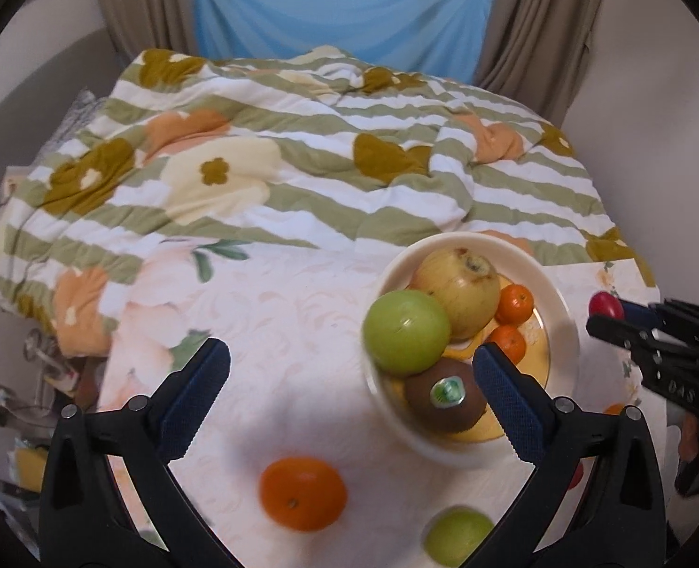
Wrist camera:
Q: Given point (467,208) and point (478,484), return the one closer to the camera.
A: Point (478,484).
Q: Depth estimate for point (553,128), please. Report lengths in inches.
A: 30.5 inches.
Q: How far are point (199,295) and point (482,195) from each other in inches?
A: 24.1 inches.
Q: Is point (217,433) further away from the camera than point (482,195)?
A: Nope.
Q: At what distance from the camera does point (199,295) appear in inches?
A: 9.6 inches.
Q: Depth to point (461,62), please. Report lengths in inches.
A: 39.1 inches.
